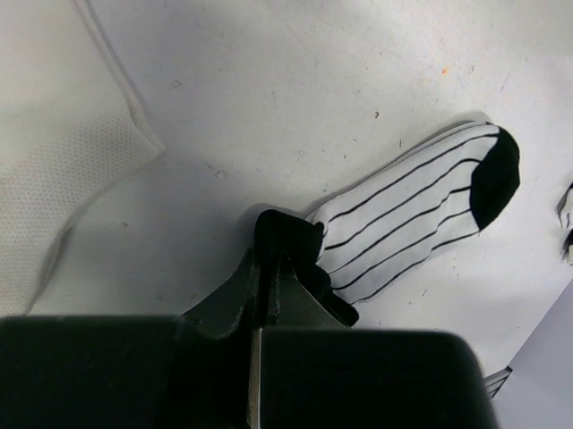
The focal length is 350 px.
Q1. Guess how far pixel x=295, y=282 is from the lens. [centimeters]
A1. 10.5 cm

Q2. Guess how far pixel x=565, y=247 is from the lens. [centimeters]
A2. 44.0 cm

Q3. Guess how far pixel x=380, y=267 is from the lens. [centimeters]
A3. 20.3 cm

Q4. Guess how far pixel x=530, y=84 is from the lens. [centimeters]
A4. 21.1 cm

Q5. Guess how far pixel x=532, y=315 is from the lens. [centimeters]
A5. 52.2 cm

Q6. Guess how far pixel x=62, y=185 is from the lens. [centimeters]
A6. 9.1 cm

